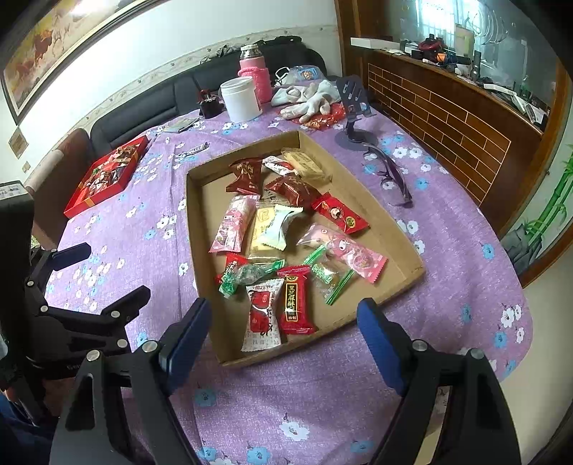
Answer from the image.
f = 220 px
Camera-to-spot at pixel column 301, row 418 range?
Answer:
14.0 centimetres
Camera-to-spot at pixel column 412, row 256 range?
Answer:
19.1 centimetres
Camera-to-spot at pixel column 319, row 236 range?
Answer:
23.1 centimetres
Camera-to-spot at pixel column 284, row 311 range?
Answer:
19.7 centimetres
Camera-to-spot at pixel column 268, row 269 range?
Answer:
22.1 centimetres
